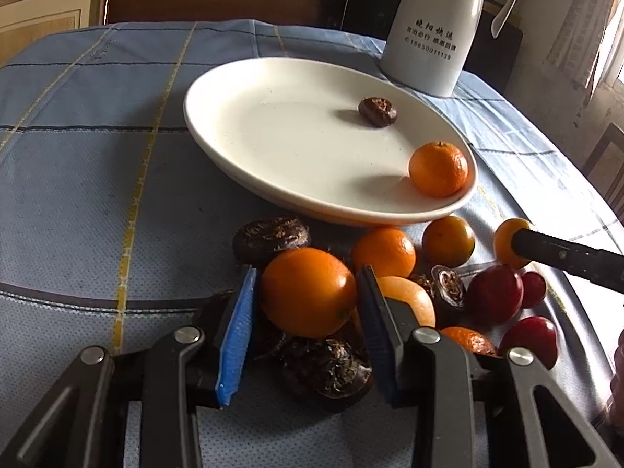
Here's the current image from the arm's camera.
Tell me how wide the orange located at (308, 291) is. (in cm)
3.7 centimeters
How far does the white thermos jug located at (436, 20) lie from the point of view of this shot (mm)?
407 millimeters
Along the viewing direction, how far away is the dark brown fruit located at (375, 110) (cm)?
31.6 centimeters
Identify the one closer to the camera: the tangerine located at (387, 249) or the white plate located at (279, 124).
the tangerine
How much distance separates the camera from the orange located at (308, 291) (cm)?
10.8 centimeters
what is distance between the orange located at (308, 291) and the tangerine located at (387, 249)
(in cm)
7.4 centimeters
